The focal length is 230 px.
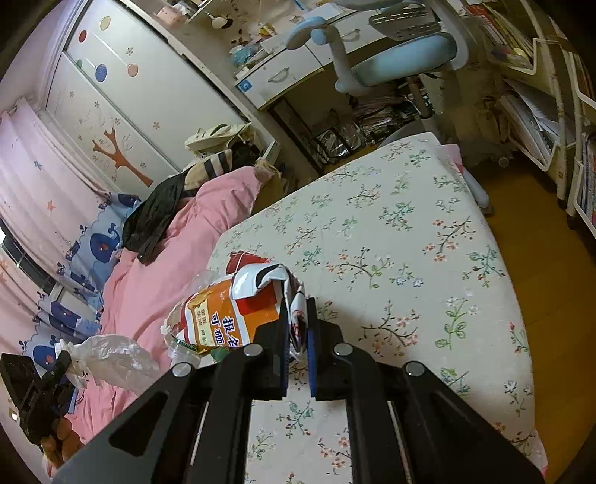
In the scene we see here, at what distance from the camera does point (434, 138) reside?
0.954 feet

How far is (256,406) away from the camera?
7.83 inches

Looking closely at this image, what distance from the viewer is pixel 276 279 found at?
12.2 centimetres

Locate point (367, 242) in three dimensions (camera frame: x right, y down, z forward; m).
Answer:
(0.079, -0.008, 0.252)

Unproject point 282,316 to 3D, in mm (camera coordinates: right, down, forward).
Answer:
(-7, 30, 100)

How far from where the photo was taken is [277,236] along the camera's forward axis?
38.7cm

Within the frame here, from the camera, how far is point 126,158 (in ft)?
3.865

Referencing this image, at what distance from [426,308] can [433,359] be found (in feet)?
0.148

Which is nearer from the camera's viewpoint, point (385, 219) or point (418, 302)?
point (418, 302)

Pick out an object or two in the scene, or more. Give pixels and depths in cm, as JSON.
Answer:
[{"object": "black garment", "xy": [156, 212], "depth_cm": 84.1}]

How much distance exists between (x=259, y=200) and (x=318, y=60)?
0.756 metres

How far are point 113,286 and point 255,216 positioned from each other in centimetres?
114.1

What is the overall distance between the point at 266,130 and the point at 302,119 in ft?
1.927

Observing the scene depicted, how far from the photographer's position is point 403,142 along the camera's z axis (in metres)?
0.317

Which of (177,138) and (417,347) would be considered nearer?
(417,347)

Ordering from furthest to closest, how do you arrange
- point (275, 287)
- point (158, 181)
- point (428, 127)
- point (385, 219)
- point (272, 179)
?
1. point (158, 181)
2. point (272, 179)
3. point (428, 127)
4. point (385, 219)
5. point (275, 287)

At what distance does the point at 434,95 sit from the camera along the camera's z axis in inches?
29.00

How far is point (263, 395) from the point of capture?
66mm
